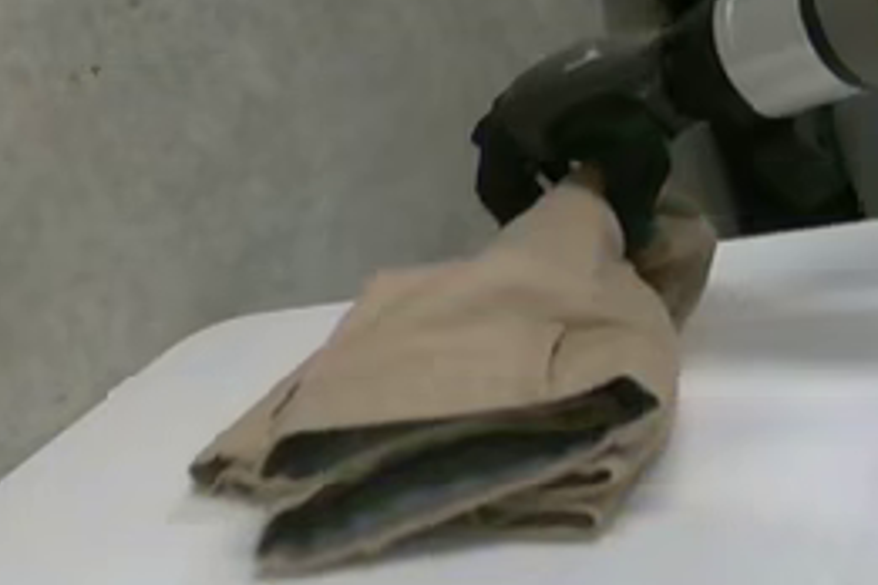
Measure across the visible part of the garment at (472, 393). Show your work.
Actual size ≈ 12.9 cm
Endpoints: (411, 271), (542, 533)
Size in the image = √((542 − 411)² + (533 − 271)²) = 293 px
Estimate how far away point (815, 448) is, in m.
0.522
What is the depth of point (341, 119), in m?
1.199
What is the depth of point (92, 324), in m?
0.922
